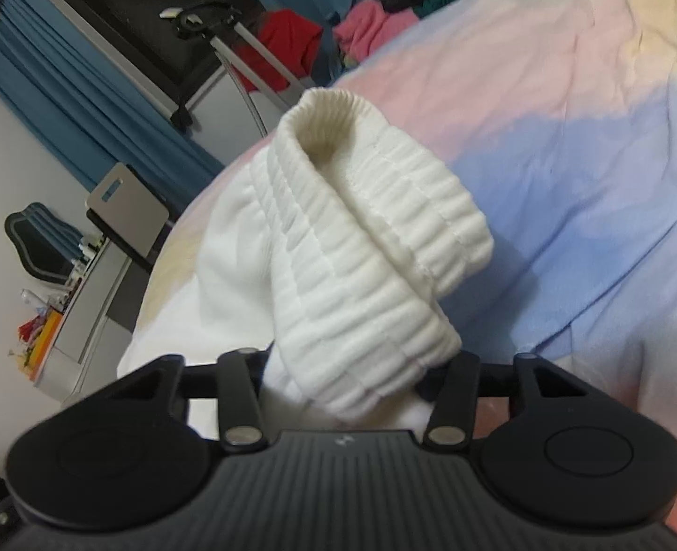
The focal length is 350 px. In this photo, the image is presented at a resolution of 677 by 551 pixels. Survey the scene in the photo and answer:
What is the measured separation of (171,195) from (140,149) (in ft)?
1.111

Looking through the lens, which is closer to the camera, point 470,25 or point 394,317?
point 394,317

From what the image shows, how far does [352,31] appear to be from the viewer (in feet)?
3.631

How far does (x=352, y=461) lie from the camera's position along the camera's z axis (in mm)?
57

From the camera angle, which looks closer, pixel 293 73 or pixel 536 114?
pixel 536 114

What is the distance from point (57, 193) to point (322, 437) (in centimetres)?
234.4

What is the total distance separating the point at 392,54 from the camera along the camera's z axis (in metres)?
0.485

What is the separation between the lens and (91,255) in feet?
5.145

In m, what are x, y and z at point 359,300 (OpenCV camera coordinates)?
(0.005, 0.006, 0.088)

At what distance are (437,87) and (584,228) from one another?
283 mm

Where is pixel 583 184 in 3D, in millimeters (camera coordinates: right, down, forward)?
(154, -55, 175)

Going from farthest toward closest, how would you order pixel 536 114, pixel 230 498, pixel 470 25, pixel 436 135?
pixel 470 25 > pixel 436 135 > pixel 536 114 > pixel 230 498

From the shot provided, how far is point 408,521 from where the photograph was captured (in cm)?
4.4

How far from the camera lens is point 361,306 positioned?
88 millimetres

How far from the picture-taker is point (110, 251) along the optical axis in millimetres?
1359

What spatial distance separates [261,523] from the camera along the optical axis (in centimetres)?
4.4

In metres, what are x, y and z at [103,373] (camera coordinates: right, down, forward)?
(-0.908, 0.388, 1.095)

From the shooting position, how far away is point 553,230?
174 mm

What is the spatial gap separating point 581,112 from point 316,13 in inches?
57.41

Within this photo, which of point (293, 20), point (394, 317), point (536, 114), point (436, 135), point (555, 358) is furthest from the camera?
point (293, 20)

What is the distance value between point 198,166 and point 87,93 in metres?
0.823

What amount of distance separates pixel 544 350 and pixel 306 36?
1.306m

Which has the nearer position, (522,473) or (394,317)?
(522,473)
